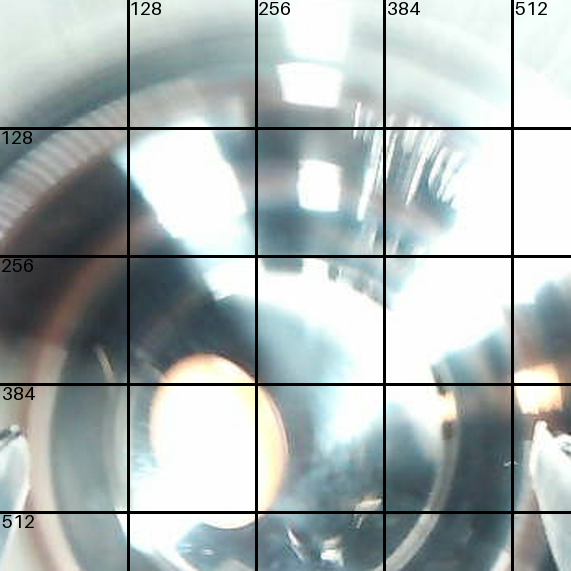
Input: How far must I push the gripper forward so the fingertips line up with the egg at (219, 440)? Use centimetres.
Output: 14.5
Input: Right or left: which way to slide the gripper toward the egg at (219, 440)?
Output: left
